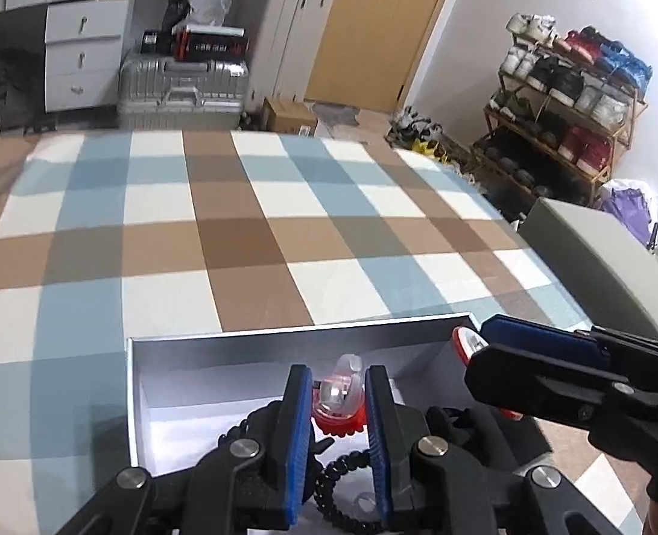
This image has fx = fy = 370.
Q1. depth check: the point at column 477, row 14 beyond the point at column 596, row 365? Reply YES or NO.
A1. YES

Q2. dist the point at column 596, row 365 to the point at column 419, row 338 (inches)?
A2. 4.0

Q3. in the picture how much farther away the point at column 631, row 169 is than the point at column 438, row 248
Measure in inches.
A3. 29.5

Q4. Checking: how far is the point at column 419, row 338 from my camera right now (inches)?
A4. 8.0

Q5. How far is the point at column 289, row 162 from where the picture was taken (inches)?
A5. 16.8

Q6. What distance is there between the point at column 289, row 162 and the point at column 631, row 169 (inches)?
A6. 59.2

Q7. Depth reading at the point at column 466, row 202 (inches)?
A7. 19.5

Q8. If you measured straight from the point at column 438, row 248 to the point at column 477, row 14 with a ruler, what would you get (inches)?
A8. 85.8

